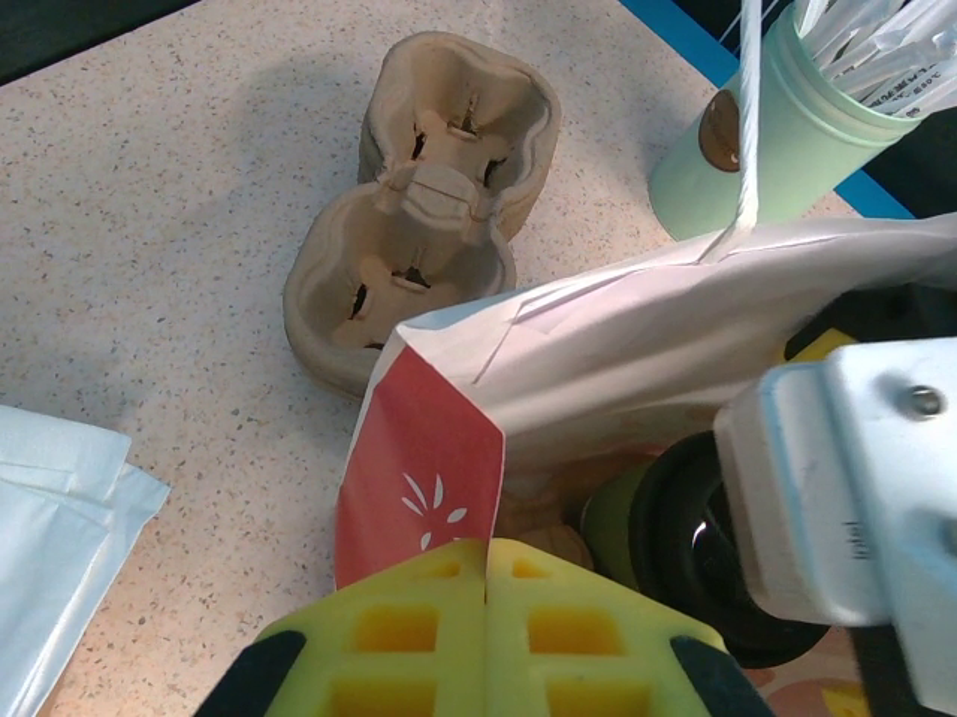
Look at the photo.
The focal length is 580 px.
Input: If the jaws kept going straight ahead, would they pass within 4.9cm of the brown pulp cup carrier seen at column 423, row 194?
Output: Yes
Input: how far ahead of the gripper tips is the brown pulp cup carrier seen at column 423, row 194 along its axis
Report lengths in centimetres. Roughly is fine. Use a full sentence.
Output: The axial distance from the jaws to the brown pulp cup carrier seen at column 423, row 194 is 23cm.
